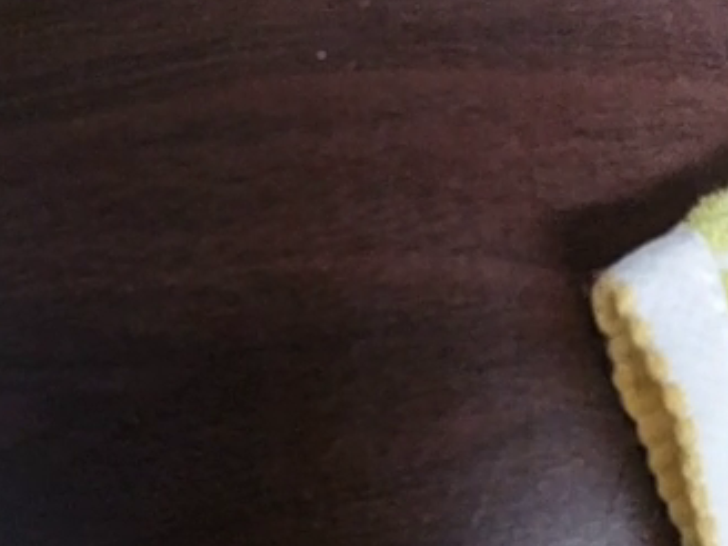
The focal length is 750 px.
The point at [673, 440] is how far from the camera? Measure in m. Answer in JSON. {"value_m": 0.084}
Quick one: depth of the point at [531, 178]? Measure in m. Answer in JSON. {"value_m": 0.095}
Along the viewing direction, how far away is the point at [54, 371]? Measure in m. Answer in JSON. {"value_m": 0.088}
